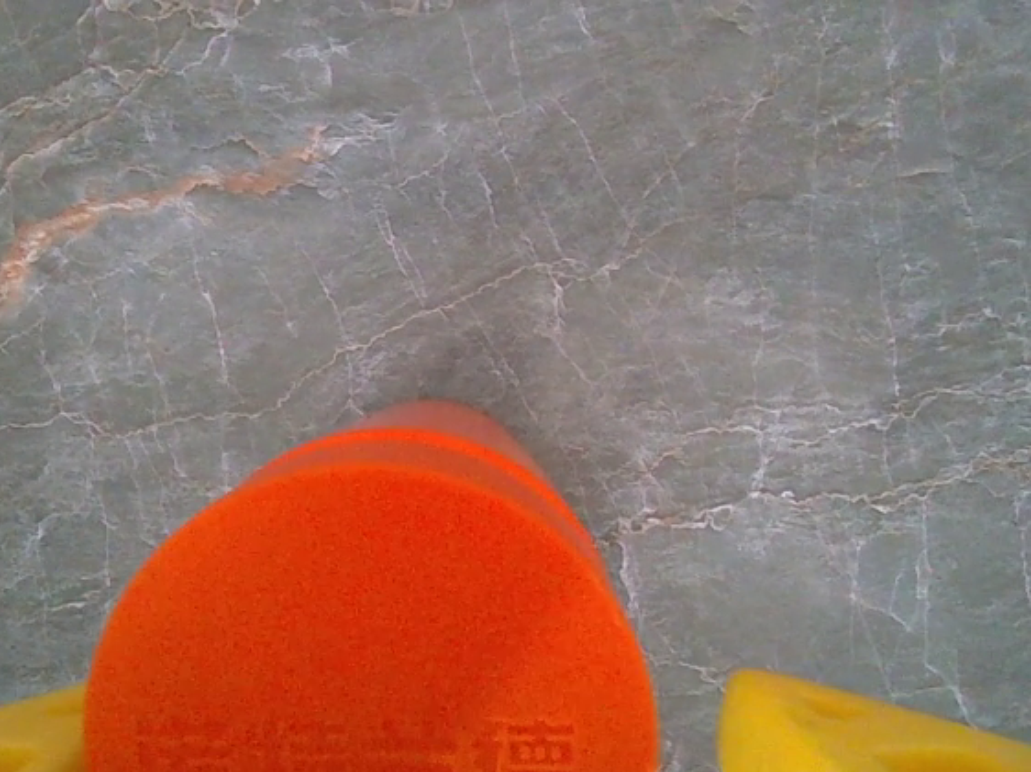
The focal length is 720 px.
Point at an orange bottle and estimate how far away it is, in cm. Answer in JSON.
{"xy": [373, 673], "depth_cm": 6.4}
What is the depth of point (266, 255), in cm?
16.7
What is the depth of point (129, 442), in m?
0.171
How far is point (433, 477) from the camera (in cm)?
6.3
